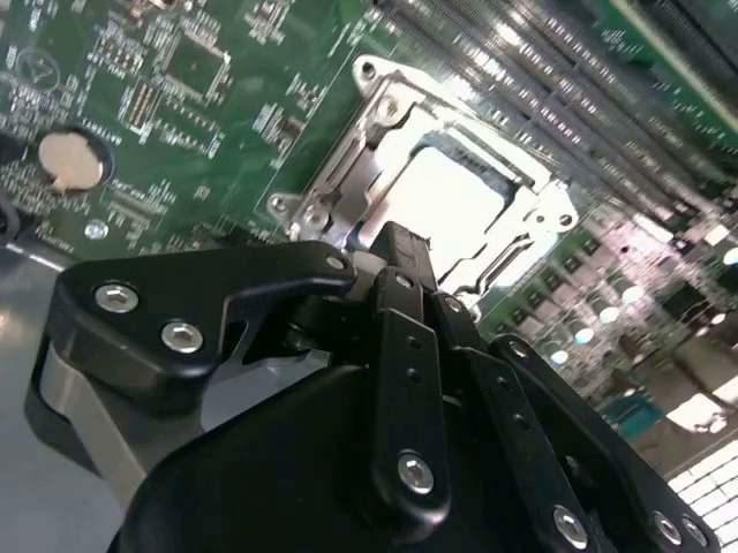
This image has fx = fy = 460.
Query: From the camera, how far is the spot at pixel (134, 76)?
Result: Approximately 145 millimeters.
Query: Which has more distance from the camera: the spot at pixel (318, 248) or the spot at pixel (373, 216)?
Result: The spot at pixel (373, 216).
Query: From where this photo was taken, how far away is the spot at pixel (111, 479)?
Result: Approximately 67 millimeters.
